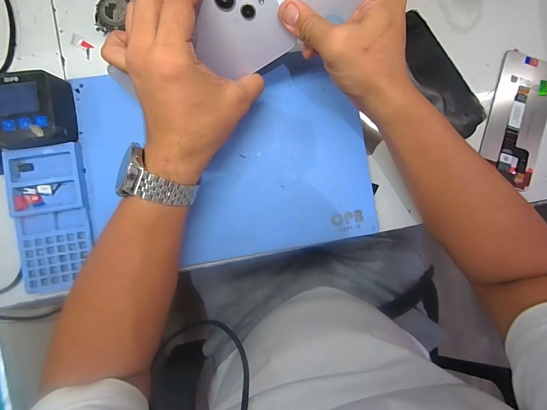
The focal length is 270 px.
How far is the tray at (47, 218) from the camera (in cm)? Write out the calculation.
Endpoints: (39, 148), (58, 293)
Real size ≈ 15.6 cm
Apparent size = √((58 − 39)² + (293 − 148)²) = 146 px
Distance = focal length × real size ÷ apparent size = 270 × 15.6 ÷ 146 = 28.8 cm
